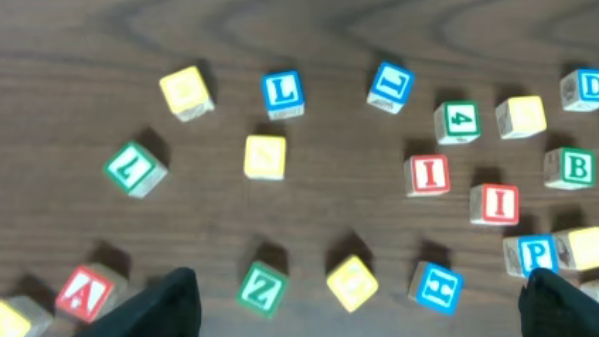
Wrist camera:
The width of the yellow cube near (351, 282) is 3.1 centimeters.
